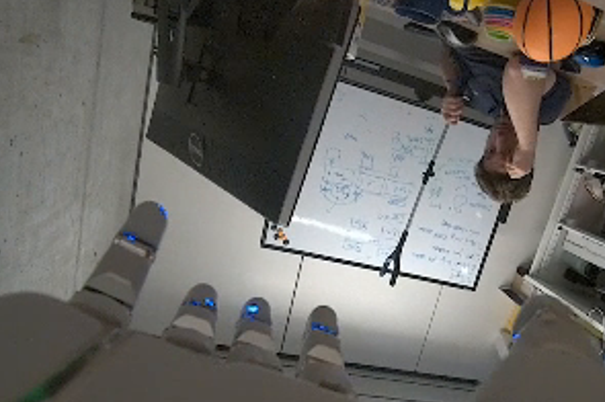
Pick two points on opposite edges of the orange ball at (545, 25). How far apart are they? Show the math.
Actual size ≈ 10.9 cm
Opposite edges: (516, 12), (583, 42)
Size in pixels = sqrt((583 - 516)^2 + (42 - 12)^2) = 73 px
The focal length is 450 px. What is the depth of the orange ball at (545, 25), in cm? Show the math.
Depth = focal length * actual size / size in pixels = 450 * 10.9 / 73 = 67.2 cm
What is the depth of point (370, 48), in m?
1.95
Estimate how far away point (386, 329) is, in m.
2.69
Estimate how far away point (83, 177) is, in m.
1.41
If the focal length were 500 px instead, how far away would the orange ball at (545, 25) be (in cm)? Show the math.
Depth = focal length * actual size / size in pixels = 500 * 10.9 / 73 = 74.7 cm
